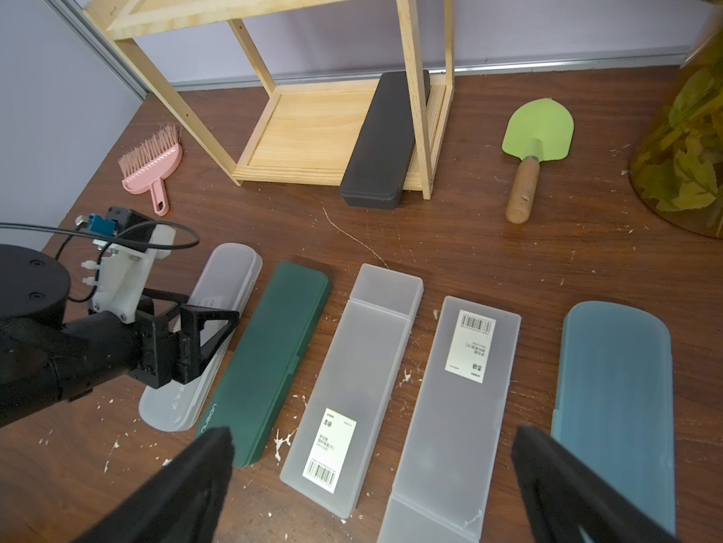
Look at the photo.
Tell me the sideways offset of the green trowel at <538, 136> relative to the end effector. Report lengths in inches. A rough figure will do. 8 in to the right, approximately.
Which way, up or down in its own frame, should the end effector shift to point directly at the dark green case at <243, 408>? It's down in the gripper's frame.
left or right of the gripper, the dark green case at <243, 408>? Left for the dark green case at <243, 408>.
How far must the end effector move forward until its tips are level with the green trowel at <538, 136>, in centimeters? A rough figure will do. The green trowel at <538, 136> is 34 cm ahead.
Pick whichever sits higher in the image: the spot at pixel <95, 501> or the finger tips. In the image, the finger tips appear higher than the spot at pixel <95, 501>.
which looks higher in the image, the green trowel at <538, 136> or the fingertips The green trowel at <538, 136> is higher in the image.
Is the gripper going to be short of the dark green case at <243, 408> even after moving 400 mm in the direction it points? no
